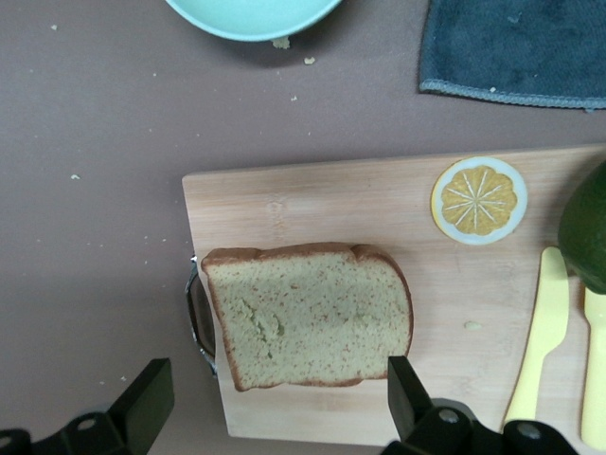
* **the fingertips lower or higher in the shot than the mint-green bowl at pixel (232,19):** Lower
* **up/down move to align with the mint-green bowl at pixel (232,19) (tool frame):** Up: 17.6 cm
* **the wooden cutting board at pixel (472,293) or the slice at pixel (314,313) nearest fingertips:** The slice
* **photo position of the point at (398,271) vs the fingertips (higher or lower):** Higher
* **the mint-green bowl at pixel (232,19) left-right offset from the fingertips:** Left: 3.1 cm
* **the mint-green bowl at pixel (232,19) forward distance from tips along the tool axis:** 7.1 cm
